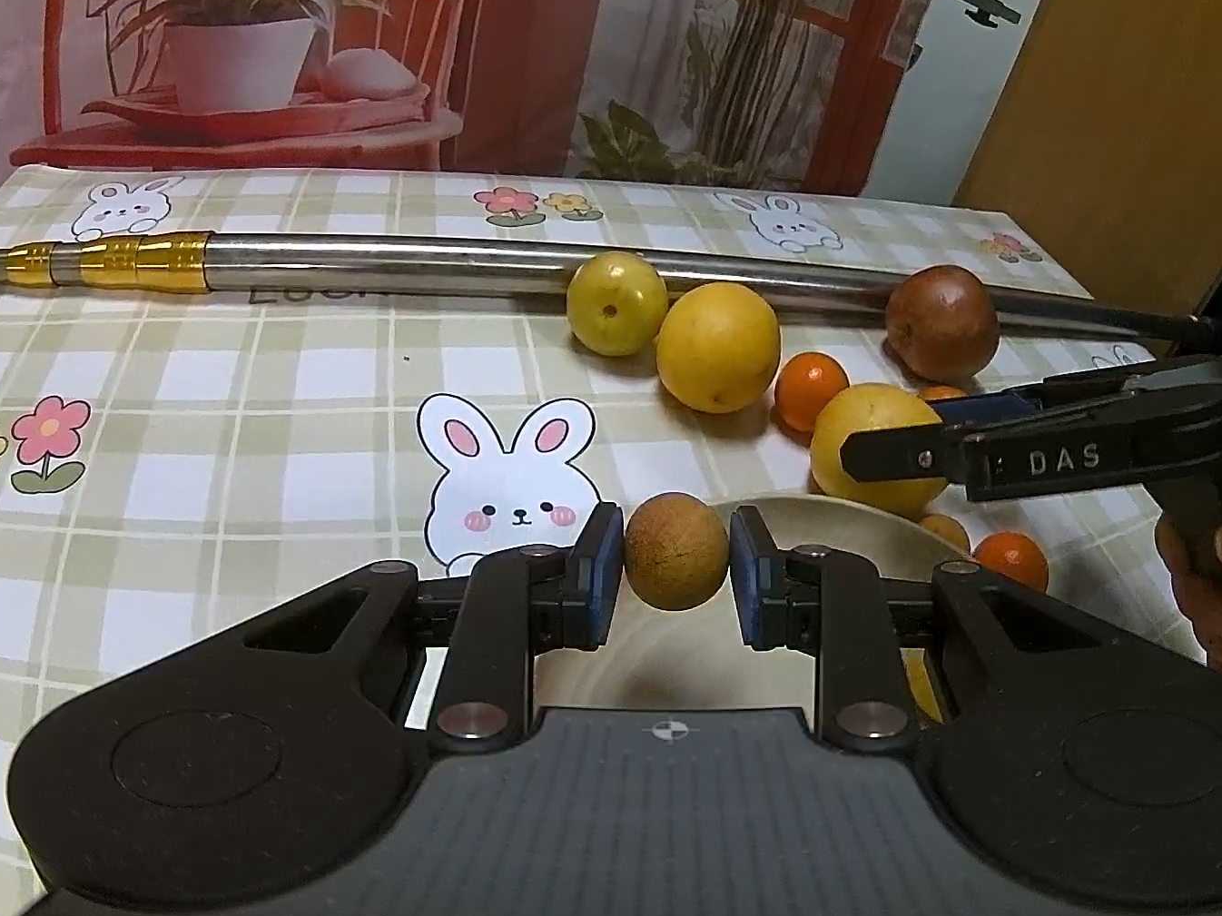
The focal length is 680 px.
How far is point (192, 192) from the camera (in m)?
0.346
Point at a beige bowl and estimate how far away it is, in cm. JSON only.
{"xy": [812, 517], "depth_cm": 24.1}
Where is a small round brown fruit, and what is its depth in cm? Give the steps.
Position in the image: (677, 551)
Endpoints: (677, 492), (677, 611)
Span in the image = 611 - 492 = 119 px
True span: about 2.6 cm
Depth = focal length * true span / span in the image = 680 * 2.6 / 119 = 14.9 cm
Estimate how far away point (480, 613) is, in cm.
8.8
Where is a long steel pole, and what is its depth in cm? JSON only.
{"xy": [412, 266], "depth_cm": 30.6}
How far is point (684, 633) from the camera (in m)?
0.209
